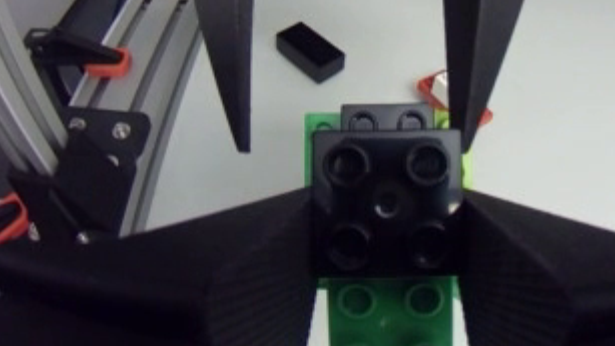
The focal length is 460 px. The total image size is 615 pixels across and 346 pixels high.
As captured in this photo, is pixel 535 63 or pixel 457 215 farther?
pixel 535 63

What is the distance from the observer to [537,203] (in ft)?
1.091

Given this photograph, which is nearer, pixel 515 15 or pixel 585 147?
pixel 515 15

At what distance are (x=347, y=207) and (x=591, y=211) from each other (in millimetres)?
323

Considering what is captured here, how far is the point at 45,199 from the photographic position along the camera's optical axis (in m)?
0.238

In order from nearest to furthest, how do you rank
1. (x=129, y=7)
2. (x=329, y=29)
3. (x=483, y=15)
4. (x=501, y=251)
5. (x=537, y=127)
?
(x=501, y=251)
(x=483, y=15)
(x=537, y=127)
(x=129, y=7)
(x=329, y=29)

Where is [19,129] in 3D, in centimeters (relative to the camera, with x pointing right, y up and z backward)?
(-14.9, 1.3, -20.0)

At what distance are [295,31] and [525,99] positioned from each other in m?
0.232

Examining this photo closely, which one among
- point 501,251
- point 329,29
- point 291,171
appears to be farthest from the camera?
point 329,29

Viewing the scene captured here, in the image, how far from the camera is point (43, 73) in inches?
13.98

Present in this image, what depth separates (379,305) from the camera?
99 mm

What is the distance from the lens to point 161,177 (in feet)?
1.146

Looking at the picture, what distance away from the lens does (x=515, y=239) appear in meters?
0.060

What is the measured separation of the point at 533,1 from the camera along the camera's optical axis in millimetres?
497

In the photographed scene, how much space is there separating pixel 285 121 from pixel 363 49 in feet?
0.395

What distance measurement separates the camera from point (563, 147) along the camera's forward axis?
36.4cm

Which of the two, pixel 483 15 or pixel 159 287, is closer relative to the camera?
pixel 159 287

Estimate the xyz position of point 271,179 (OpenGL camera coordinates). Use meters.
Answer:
(-0.028, -0.005, -0.350)

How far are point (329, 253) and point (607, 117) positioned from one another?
419mm

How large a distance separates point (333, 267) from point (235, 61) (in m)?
0.062

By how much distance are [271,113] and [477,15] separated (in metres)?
0.281

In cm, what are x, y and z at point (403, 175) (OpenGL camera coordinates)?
(1.9, -0.1, -9.2)

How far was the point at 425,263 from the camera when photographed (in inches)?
3.57
